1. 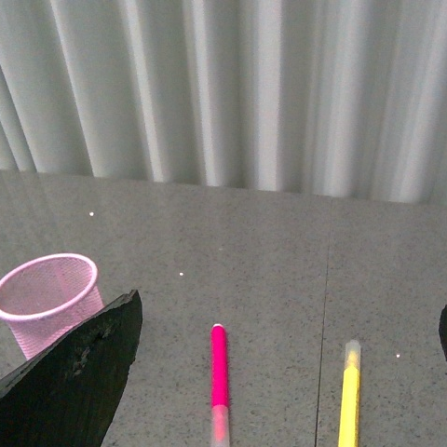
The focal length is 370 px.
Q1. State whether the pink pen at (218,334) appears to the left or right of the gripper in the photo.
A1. left

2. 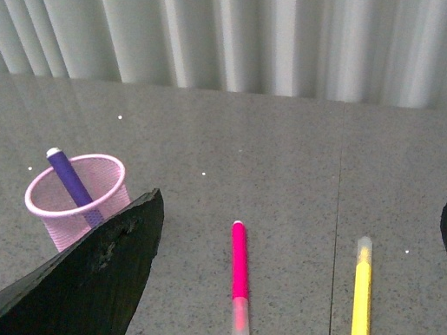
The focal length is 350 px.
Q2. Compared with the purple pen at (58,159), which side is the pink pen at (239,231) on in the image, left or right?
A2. right

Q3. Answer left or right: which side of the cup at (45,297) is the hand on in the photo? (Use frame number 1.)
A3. right

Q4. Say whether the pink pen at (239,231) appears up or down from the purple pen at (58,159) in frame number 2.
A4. down

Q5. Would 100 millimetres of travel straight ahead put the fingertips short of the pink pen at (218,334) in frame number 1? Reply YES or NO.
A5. YES

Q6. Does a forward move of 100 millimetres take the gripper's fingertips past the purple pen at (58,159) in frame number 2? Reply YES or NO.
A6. NO

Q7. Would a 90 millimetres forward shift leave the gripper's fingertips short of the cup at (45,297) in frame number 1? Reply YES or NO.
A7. YES

